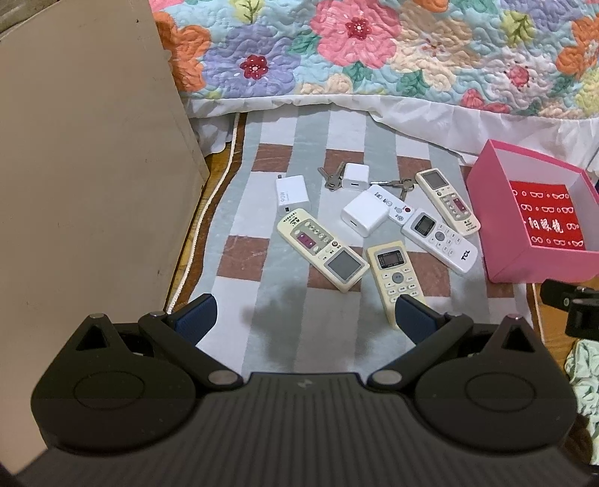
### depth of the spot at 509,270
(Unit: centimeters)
About 31.2 centimeters

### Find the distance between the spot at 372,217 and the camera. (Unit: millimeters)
About 396 millimeters

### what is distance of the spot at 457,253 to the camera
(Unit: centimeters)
About 36.9 centimeters

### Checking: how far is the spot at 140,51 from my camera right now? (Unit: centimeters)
About 24.8 centimeters

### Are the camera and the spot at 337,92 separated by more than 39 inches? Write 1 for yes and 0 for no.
0

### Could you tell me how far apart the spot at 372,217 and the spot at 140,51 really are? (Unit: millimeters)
About 389 millimeters

